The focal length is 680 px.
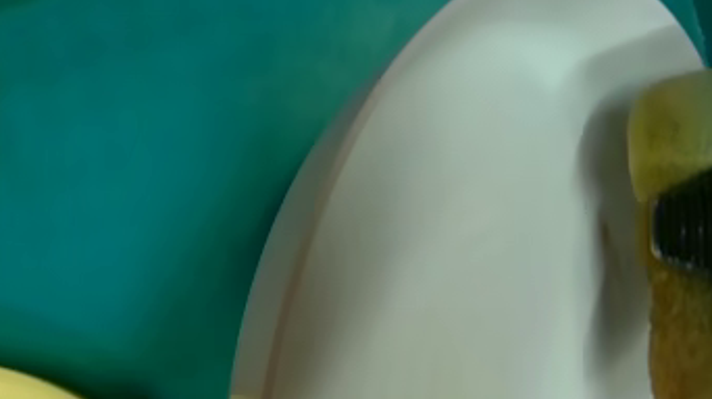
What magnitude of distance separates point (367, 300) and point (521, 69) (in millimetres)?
63

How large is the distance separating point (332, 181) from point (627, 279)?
10.8 centimetres

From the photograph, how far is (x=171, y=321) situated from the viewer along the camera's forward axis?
0.219 m

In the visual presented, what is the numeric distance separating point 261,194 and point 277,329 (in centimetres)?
12.6

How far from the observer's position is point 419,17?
0.222 metres

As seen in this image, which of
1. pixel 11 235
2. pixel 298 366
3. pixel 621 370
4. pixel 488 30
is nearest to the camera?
pixel 298 366

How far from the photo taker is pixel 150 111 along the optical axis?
21.6 centimetres

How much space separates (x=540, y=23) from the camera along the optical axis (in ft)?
0.501

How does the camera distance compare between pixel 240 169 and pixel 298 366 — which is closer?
pixel 298 366

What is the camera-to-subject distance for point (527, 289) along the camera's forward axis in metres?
0.161

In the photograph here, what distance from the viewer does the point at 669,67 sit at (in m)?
0.179

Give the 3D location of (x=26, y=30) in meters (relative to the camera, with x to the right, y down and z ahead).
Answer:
(-0.108, -0.056, 0.212)

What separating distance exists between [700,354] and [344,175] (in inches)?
3.57

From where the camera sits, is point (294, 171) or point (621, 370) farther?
point (294, 171)

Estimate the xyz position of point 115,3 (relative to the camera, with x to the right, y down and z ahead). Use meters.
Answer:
(-0.078, -0.064, 0.214)

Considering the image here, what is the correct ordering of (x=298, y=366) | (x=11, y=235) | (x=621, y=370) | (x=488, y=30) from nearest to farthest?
(x=298, y=366) < (x=488, y=30) < (x=621, y=370) < (x=11, y=235)

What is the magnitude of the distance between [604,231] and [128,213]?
14.2 centimetres

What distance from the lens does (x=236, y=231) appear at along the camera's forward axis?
220 mm

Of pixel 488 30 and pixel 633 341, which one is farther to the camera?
pixel 633 341

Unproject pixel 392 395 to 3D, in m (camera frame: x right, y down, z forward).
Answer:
(0.007, 0.038, 0.130)

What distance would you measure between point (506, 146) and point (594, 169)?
0.033 metres

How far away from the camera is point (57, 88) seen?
213 millimetres

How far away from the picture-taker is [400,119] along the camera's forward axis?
0.128 meters
